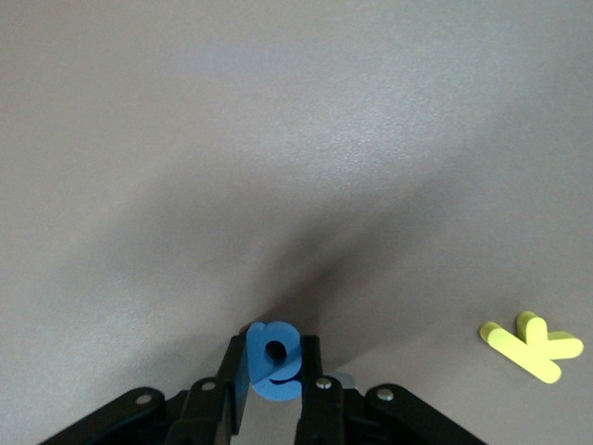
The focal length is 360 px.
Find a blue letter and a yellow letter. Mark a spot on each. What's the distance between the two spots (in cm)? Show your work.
Blue letter: pixel (276, 382), depth ≈ 14.6 cm
Yellow letter: pixel (533, 342), depth ≈ 14.2 cm
Gap across the image ≈ 10.4 cm
Depth gap = 14.6 - 14.2 = 0.4 cm
Straight-line distance = √(gap across the image² + depth gap²) = √(10.4² + 0.4²) = 10.4 cm
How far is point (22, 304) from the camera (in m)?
0.163
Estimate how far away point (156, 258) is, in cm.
15.6
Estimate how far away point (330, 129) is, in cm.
14.6
